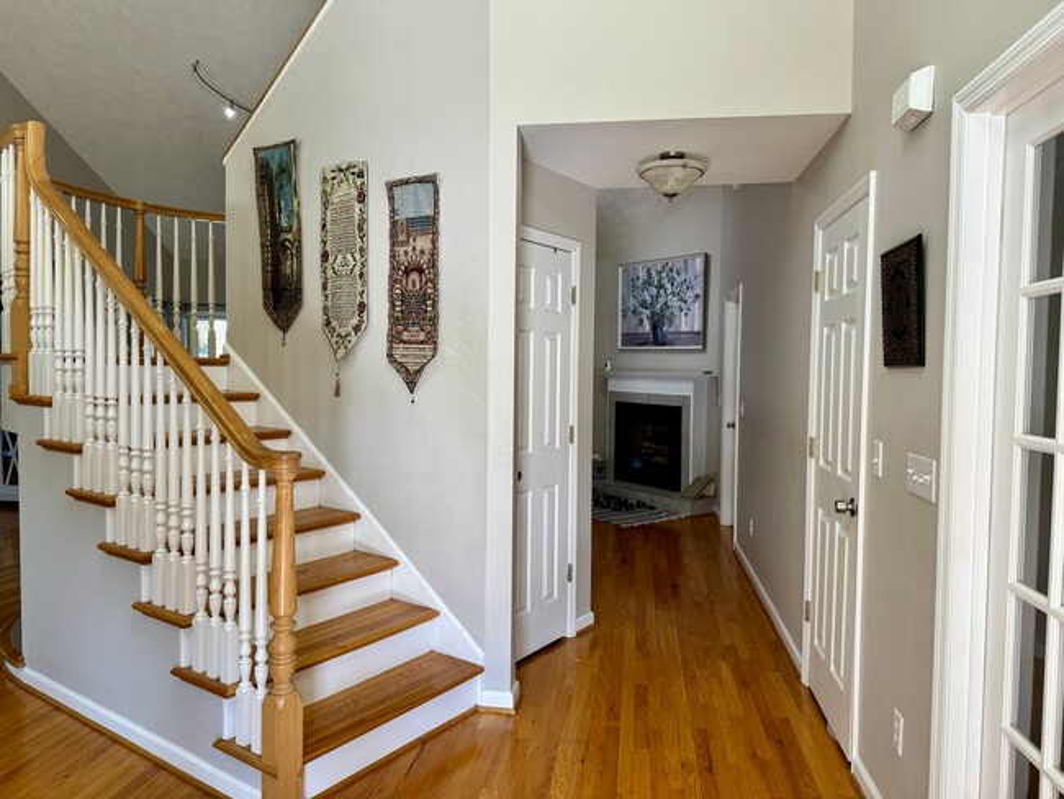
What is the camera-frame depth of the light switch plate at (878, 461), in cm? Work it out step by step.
Edge pixels: (877, 440), (877, 477)
True size across the line of sight: about 11.8 cm
Size in the image = 477 - 440 = 37 px
Focal length: about 650 px
Depth = focal length * true size / size in the image = 650 * 11.8 / 37 = 207.3 cm
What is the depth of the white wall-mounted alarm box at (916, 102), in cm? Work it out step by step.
Edge pixels: (914, 71), (911, 131)
True size across the line of sight: about 15.7 cm
Size in the image = sqrt((914 - 911)^2 + (131 - 71)^2) = 60 px
Depth = focal length * true size / size in the image = 650 * 15.7 / 60 = 170.1 cm
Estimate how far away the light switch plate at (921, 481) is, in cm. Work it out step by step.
Edge pixels: (921, 455), (921, 499)
True size across the line of sight: about 11.5 cm
Size in the image = 499 - 455 = 44 px
Depth = focal length * true size / size in the image = 650 * 11.5 / 44 = 169.9 cm
